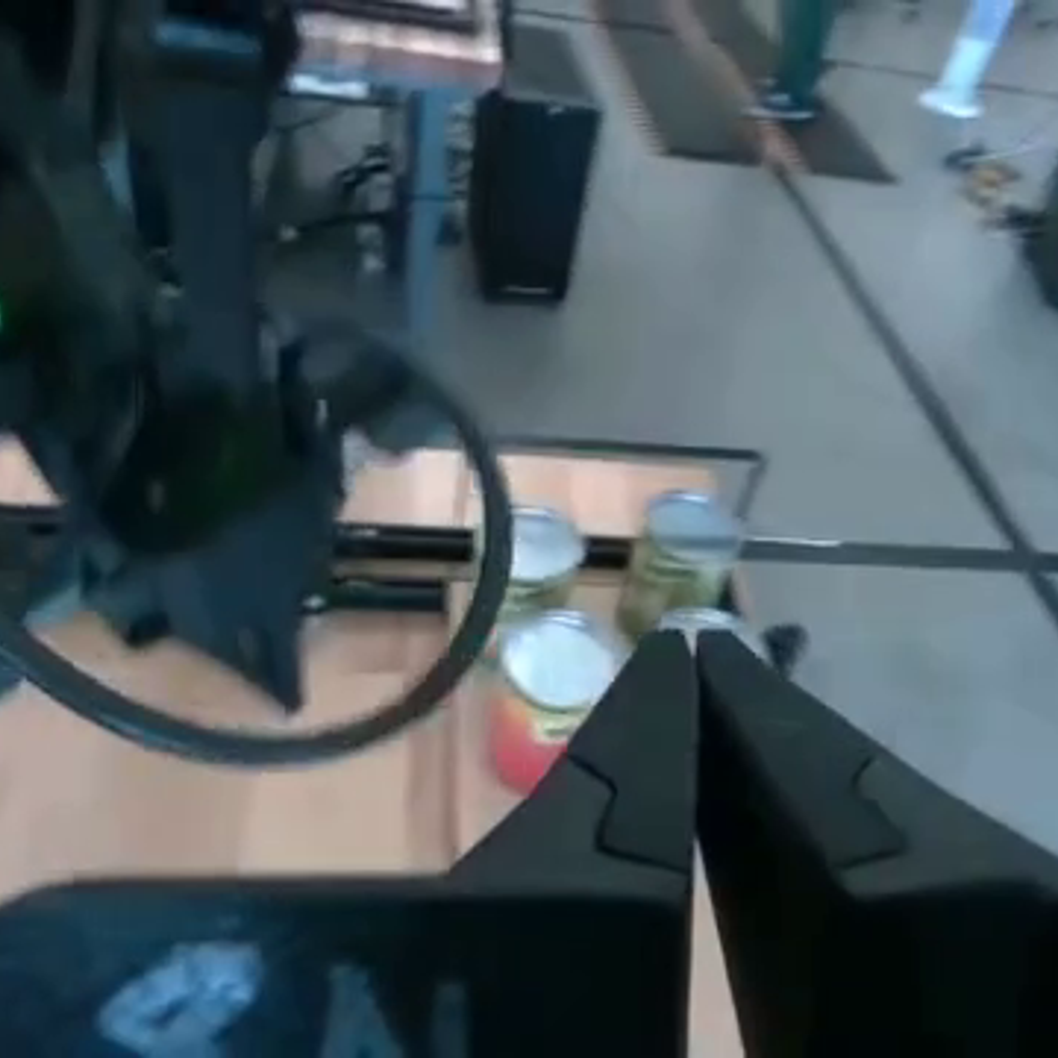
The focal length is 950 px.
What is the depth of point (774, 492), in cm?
236.1
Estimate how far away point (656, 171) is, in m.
3.81
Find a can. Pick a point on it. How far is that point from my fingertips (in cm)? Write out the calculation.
Where the fingertips would meet: at (681, 684), depth ≈ 10.9 cm
Can: at (692, 533), depth ≈ 63.9 cm
Forward = object depth - fingertip depth = 63.9 - 10.9 = 53.0 cm
Right of the fingertips ≈ 5.9 cm
Down from the fingertips ≈ -1.1 cm
Distance = √(forward² + right² + down²) = √(53.0² + 5.9² + (-1.1)²) = 53.3 cm
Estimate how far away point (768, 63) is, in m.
5.09
